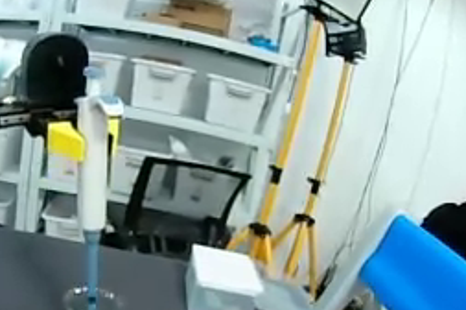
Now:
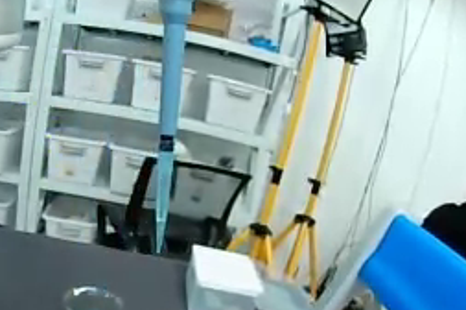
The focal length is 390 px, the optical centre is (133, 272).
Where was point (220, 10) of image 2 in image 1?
[219, 9]
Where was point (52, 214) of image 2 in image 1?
[52, 214]
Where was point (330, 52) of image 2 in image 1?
[330, 52]
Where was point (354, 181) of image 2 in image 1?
[354, 181]
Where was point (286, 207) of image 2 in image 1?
[285, 207]
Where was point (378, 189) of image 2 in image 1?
[377, 188]
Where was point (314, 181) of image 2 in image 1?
[313, 181]
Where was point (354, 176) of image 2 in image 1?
[354, 175]
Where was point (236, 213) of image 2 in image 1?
[236, 212]
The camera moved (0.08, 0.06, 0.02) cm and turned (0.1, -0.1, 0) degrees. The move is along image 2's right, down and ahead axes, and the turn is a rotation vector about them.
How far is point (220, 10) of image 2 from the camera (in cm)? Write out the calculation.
Match in image 1: (219, 9)
Lens distortion: too large to triangulate
Estimated depth ≈ 165.5 cm
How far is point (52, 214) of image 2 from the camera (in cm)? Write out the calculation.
Match in image 1: (52, 214)
Lens distortion: small
Corrected for the turn = (52, 214) rotated by (-0.1, 0.1, 0) degrees = (53, 215)
Shift in x = 53 - 52 = 1 px, too small to triangulate
Estimated depth ≈ 198.9 cm
